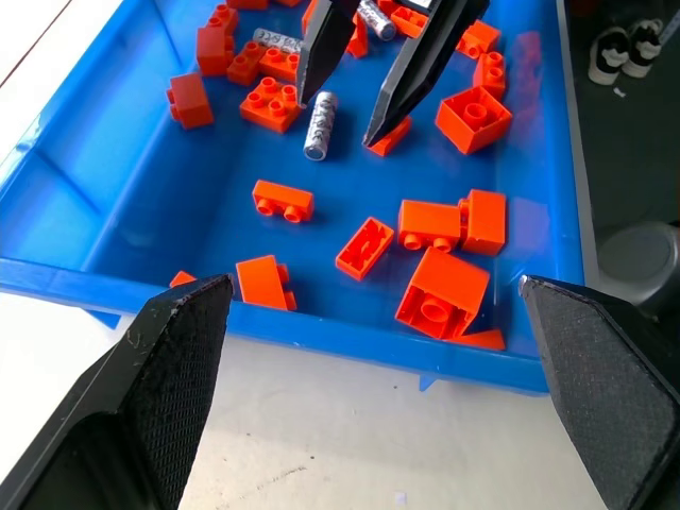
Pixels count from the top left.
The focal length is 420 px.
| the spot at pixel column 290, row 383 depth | 188 millimetres |
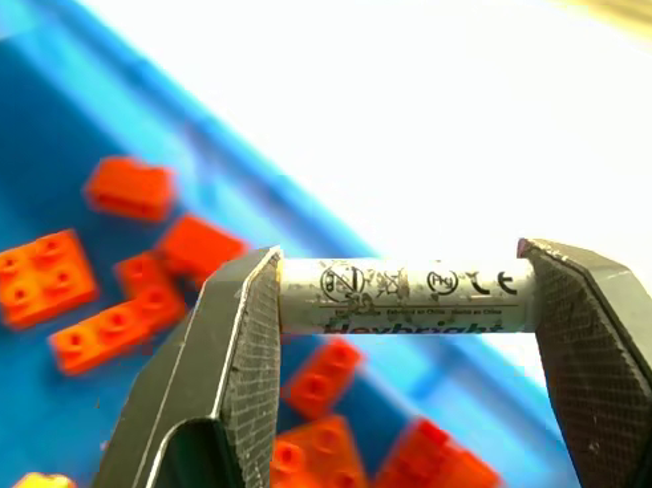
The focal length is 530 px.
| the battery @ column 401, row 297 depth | 94 millimetres |
